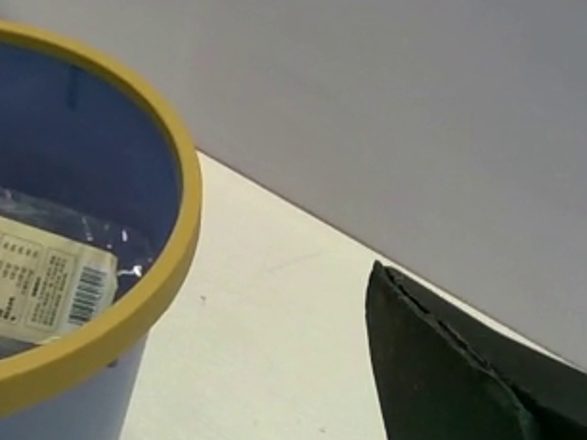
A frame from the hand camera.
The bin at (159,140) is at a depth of 37.9 cm.
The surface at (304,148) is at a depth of 74.0 cm.
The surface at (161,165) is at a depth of 37.9 cm.
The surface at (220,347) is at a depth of 62.0 cm.
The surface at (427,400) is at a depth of 11.6 cm.
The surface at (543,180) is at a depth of 64.0 cm.
